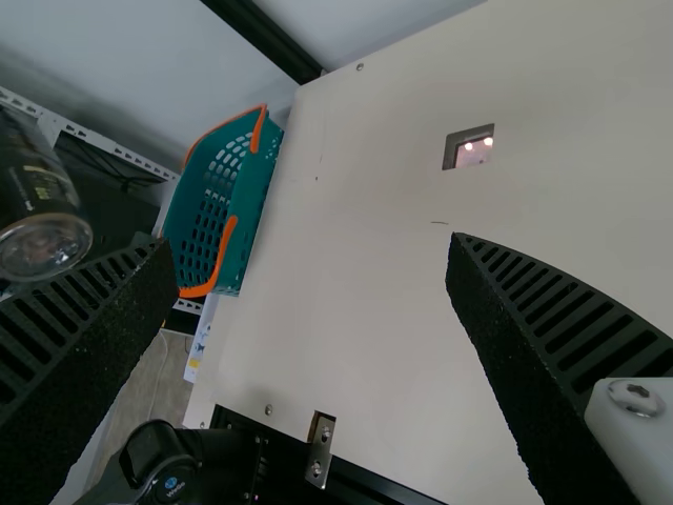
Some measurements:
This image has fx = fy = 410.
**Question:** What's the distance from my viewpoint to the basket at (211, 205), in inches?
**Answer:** Somewhere near 37.1 in.

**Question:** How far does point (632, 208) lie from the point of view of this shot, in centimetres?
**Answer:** Roughly 35.4 cm from the viewpoint.

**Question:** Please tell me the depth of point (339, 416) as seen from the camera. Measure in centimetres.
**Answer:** The depth is 49.1 cm.

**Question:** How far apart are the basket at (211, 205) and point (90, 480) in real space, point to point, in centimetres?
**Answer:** Roughly 263.7 cm.

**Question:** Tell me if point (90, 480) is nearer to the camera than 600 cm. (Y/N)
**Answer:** Y

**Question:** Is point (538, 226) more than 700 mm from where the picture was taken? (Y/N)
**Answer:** N

